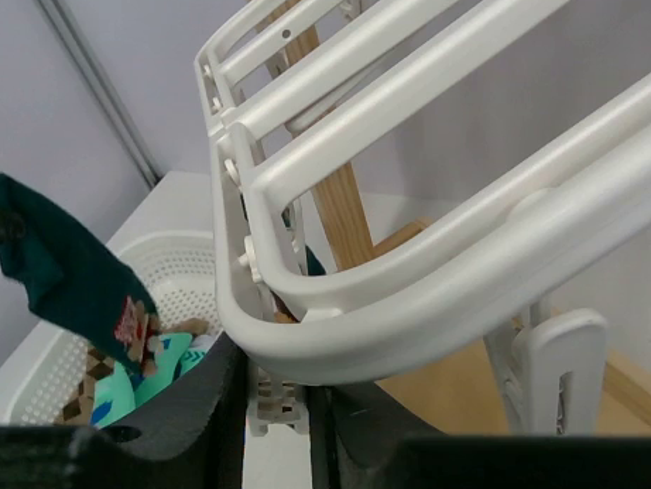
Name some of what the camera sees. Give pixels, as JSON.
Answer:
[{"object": "hanger", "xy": [421, 283]}]

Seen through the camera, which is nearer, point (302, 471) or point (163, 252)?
point (302, 471)

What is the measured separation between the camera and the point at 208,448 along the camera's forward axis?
65 millimetres

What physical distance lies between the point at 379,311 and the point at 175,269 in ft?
2.476

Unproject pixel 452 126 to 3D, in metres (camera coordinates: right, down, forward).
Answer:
(0.159, -0.148, 0.712)

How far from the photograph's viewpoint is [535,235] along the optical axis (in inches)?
3.75

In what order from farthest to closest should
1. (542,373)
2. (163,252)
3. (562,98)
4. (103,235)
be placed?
1. (103,235)
2. (163,252)
3. (562,98)
4. (542,373)

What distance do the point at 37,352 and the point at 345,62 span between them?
758mm

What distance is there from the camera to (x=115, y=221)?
103.7 cm

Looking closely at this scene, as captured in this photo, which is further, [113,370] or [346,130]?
[113,370]

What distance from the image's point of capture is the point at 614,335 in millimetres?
598

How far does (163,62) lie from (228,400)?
2.815ft

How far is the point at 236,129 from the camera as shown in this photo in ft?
0.739

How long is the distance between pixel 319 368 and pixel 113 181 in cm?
101.6

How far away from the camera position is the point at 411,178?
80.9 cm

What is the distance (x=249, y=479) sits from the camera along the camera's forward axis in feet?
1.906

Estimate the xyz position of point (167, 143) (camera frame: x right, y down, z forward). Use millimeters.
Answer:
(-292, -186, 1007)

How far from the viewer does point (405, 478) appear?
4.0cm
